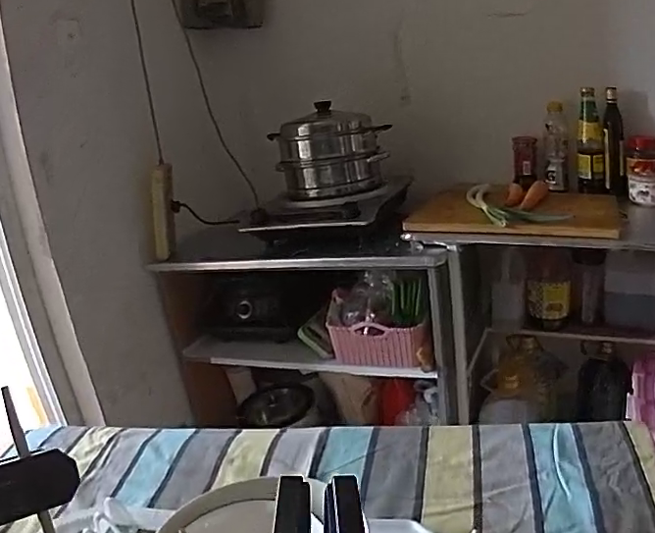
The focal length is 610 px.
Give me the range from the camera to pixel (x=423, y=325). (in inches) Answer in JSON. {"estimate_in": 50.4}
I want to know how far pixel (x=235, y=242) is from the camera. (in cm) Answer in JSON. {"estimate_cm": 148.7}
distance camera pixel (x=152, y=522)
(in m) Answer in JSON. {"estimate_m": 0.498}
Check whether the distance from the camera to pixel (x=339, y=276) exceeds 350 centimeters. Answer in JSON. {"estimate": false}
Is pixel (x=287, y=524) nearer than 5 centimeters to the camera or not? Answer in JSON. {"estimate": false}
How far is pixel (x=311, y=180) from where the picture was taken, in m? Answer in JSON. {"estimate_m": 1.409}
